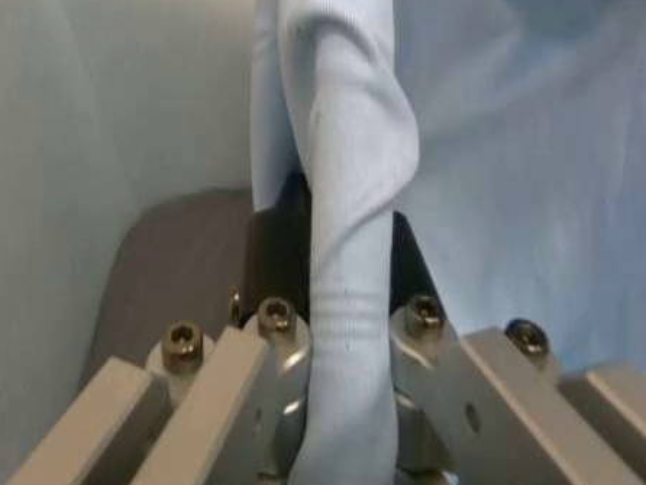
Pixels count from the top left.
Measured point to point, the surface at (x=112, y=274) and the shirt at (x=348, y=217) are sixty-six centimetres apart.
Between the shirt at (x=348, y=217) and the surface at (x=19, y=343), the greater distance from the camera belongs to the surface at (x=19, y=343).
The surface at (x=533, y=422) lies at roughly eight centimetres from the camera.
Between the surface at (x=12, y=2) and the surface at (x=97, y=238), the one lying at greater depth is the surface at (x=97, y=238).
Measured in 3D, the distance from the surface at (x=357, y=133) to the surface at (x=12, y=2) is fifty-seven centimetres.
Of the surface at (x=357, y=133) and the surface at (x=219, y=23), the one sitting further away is the surface at (x=219, y=23).
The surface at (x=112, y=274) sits sixty-eight centimetres from the camera.
